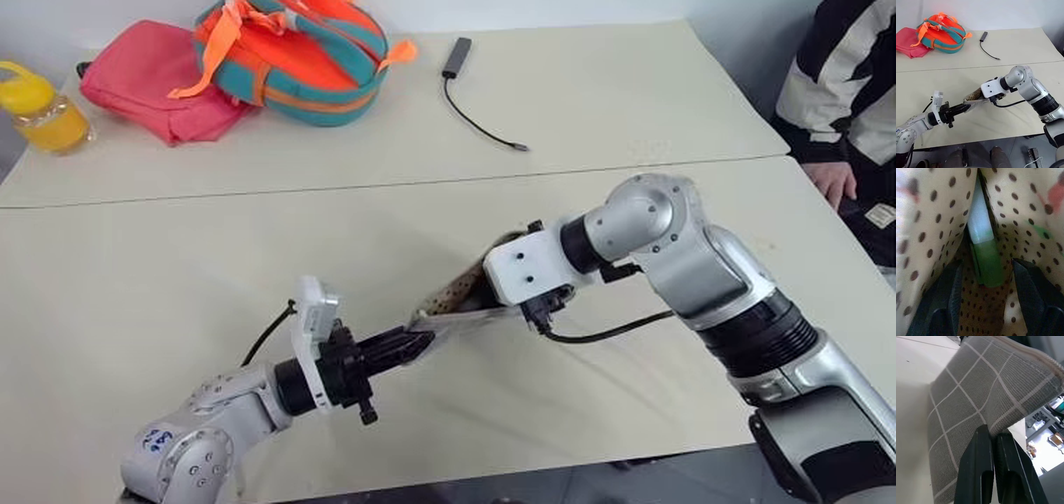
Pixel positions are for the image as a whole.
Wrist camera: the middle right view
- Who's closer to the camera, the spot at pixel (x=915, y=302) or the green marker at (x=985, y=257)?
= spot at pixel (x=915, y=302)
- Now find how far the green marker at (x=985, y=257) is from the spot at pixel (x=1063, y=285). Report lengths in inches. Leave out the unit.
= 2.5
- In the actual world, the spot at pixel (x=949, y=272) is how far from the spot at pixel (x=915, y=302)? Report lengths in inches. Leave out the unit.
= 0.8
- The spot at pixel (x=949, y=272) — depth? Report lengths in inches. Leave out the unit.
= 2.9
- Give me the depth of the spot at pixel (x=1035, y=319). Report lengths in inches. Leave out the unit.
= 2.6
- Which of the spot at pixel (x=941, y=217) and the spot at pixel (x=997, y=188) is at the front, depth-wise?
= spot at pixel (x=941, y=217)
